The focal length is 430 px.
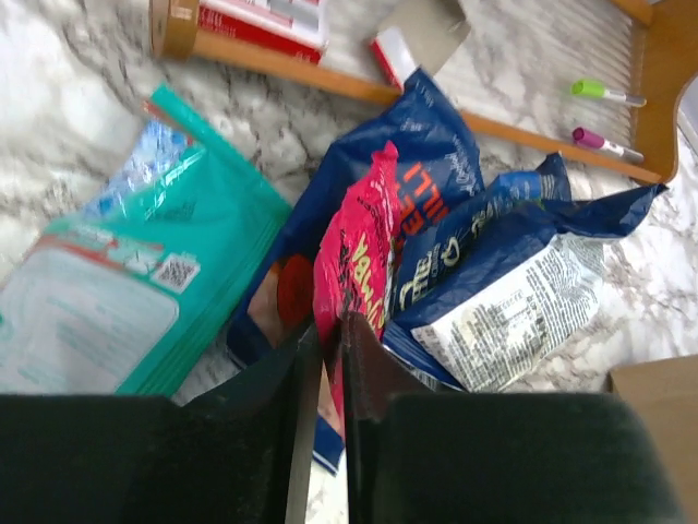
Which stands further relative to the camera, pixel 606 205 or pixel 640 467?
pixel 606 205

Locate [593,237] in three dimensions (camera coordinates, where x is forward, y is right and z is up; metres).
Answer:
(0.230, 0.131, 0.016)

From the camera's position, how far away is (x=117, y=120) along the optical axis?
18.1 centimetres

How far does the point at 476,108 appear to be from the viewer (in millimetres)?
314

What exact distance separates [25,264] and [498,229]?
8.25 inches

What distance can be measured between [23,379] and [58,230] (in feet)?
0.182

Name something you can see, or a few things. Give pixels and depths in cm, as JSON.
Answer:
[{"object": "purple-capped marker", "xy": [589, 138], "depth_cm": 37.1}, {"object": "crumpled red foil packet", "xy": [354, 234], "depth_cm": 15.5}, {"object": "green-capped marker", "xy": [594, 90], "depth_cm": 37.4}]

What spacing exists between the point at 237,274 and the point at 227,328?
1.9cm

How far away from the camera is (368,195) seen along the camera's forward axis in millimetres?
169

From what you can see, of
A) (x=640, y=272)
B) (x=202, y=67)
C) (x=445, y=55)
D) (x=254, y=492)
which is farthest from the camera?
(x=640, y=272)

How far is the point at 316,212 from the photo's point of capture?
0.587ft

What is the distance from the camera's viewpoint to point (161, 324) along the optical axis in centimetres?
12.9

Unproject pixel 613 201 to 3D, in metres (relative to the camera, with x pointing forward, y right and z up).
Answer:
(0.243, 0.149, 0.038)

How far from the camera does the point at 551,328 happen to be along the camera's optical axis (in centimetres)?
21.9

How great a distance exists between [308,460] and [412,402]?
0.297 feet

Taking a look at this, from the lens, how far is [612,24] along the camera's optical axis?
1.430 feet

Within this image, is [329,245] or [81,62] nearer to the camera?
[329,245]

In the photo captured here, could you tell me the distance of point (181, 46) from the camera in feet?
0.556
